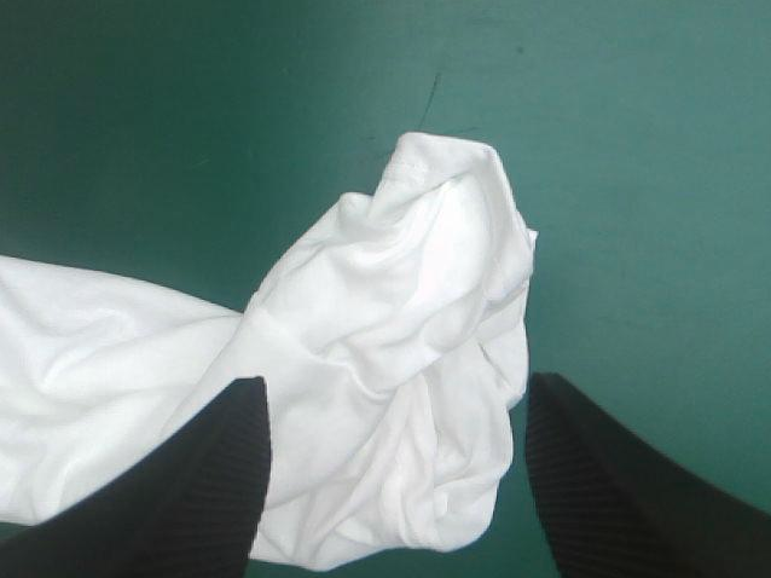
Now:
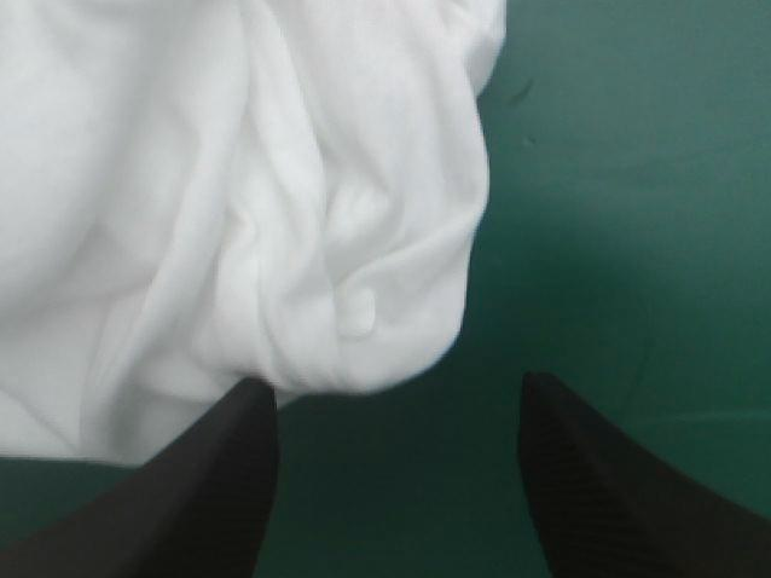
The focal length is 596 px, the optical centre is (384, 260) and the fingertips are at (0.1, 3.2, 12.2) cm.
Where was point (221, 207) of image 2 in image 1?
[391, 458]
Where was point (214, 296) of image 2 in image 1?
[380, 496]
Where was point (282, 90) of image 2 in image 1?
[423, 408]
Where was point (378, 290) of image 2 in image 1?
[450, 495]
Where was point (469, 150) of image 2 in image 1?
[504, 439]
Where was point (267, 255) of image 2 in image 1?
[406, 478]
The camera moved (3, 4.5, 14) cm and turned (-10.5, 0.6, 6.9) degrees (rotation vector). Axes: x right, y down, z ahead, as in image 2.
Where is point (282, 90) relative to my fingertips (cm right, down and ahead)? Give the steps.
Match in image 1: (423, 408)
Lens distortion: small
Corrected for the turn = (423, 408) rotated by (10.5, -0.6, -6.9) degrees = (426, 291)
Shift in y = 291 - 90 = 201 px
Pixels from centre = 291 - 260 = 31 px
Depth = (focal length * move down - pixels from centre * move ahead) / shift = (596 * 4.5 - 31 * 14) / 201 = (2682 - 434) / 201 = 2248 / 201 = 11.2 cm
Right of the camera = (x - centre x) * depth / focal length = (282 - 384) * 11.2 / 596 = -1.9 cm
Down from the camera = (y - centre y) * depth / focal length = (90 - 260) * 11.2 / 596 = -3.2 cm
From the fingertips = (right, down, depth) - fingertips = (-1.9, -3.2, 11.2) - (0.1, 3.2, 12.2) = (-2.0, -6.4, -1.0) cm
Between the fingers? no
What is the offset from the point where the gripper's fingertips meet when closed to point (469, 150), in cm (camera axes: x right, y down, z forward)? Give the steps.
Match in image 1: (504, 439)
Lens distortion: small
Corrected for the turn = (504, 439) rotated by (10.5, -0.6, -6.9) degrees = (507, 310)
Shift in y = 310 - 150 = 160 px
Pixels from centre = 310 - 260 = 50 px
Depth = (focal length * move down - pixels from centre * move ahead) / shift = (596 * 4.5 - 50 * 14) / 160 = (2682 - 700) / 160 = 1982 / 160 = 12.4 cm
Right of the camera = (x - centre x) * depth / focal length = (469 - 384) * 12.4 / 596 = 1.8 cm
Down from the camera = (y - centre y) * depth / focal length = (150 - 260) * 12.4 / 596 = -2.3 cm
From the fingertips = (right, down, depth) - fingertips = (1.8, -2.3, 12.4) - (0.1, 3.2, 12.2) = (1.7, -5.5, 0.2) cm
Between the fingers? no
